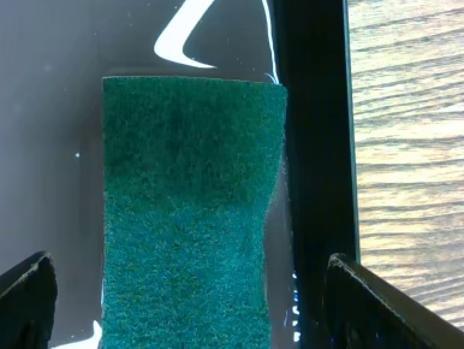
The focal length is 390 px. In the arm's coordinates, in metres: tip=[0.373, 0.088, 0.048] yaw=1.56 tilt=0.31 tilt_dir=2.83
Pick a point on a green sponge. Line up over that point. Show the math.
Green sponge: pixel (192, 216)
Spot straight below the gripper: (180, 232)
Gap right in the image: about 0.004 m
Gap up in the image: about 0.006 m
Image right, in the arm's axes = (cos(yaw), sin(yaw)) = (cos(1.56), sin(1.56)) = (0.011, 1.000)
Image up, in the arm's axes = (-sin(yaw), cos(yaw)) = (-1.000, 0.011)
Move = gap right * image right + gap up * image up = 0.004 * (0.011, 1.000) + 0.006 * (-1.000, 0.011) = (-0.006, 0.004) m
Goal = tip + move = (0.373, 0.088) + (-0.006, 0.004) = (0.367, 0.092) m
Distance to move = sqrt((-0.006)^2 + 0.004^2) = 0.007 m
Lined up before moving (within 0.02 m)? 0.007 < 0.02, so yes
